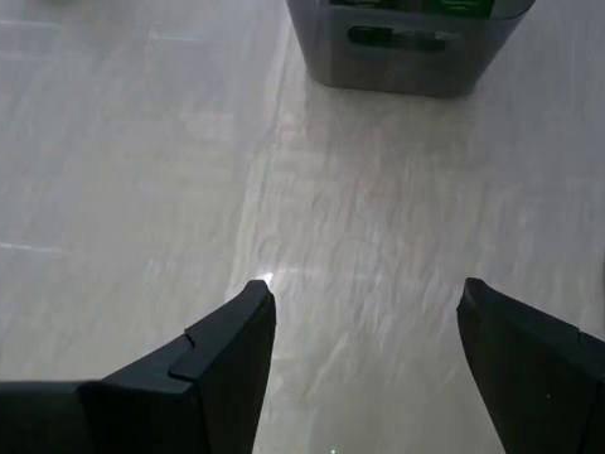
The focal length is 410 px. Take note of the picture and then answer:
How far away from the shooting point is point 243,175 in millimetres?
281

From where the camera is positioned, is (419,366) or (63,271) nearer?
(419,366)

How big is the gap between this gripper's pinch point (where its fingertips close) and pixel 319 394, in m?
0.149

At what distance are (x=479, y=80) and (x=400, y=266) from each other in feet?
0.494

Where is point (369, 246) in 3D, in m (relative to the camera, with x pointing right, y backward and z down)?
(0.043, -0.258, 0.013)

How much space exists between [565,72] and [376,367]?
0.246 metres

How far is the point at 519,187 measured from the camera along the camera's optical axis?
25.9 centimetres

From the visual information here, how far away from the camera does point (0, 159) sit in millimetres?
302

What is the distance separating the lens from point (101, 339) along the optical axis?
0.258 metres

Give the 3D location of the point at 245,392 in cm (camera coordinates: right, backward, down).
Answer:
(-1.1, -8.0, 3.2)

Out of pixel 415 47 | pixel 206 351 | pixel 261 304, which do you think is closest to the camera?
pixel 206 351

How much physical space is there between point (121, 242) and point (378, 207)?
170 millimetres

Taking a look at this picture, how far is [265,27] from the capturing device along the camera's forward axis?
316 mm

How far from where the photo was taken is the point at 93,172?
11.51 inches

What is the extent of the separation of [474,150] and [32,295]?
1.001 feet

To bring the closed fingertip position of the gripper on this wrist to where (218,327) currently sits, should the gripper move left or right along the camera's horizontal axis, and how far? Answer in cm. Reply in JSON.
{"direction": "left", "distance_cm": 3.3}

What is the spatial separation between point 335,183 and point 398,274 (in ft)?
0.239

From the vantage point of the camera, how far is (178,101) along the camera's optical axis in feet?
0.994

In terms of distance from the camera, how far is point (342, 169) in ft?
0.903

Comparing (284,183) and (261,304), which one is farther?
(284,183)

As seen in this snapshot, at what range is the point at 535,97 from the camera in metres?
0.276

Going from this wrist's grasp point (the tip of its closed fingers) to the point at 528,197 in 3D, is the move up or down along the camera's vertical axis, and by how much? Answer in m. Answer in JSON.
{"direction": "up", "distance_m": 0.039}

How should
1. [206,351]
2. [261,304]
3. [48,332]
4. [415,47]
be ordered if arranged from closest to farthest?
[206,351], [261,304], [415,47], [48,332]

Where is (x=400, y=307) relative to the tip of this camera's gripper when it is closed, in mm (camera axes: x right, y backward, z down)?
(43, -137, 29)

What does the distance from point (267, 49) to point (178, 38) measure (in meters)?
0.071

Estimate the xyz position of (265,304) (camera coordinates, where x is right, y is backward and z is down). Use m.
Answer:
(-0.008, -0.092, 0.017)
